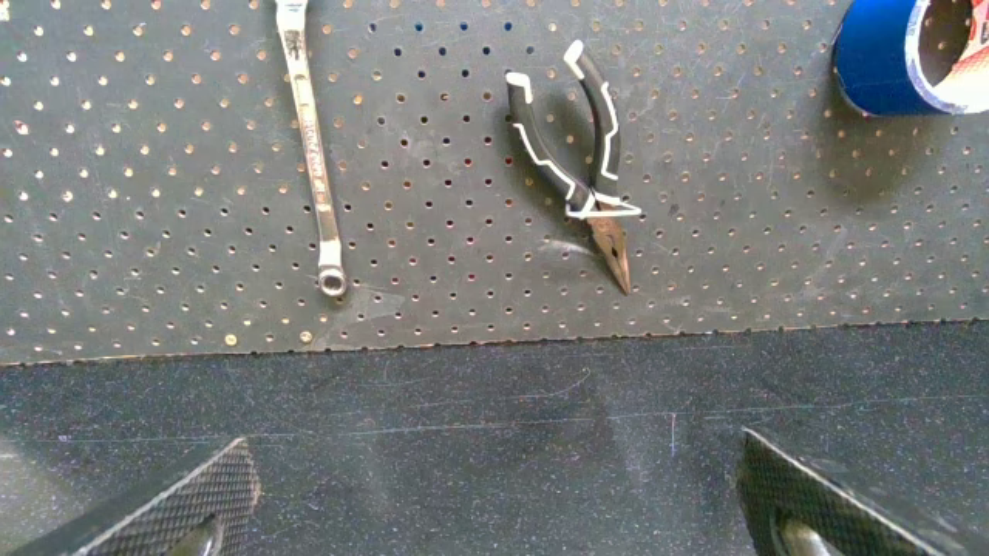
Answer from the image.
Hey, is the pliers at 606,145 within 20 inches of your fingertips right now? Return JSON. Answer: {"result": true}
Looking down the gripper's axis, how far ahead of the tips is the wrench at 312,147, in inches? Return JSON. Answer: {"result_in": 8.8}
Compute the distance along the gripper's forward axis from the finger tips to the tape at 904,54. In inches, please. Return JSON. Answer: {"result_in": 9.4}
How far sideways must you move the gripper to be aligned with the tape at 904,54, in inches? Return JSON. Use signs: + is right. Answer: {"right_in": 8.4}
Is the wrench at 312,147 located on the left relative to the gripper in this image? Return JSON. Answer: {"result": true}
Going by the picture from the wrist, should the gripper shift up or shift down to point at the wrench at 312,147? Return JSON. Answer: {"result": "up"}
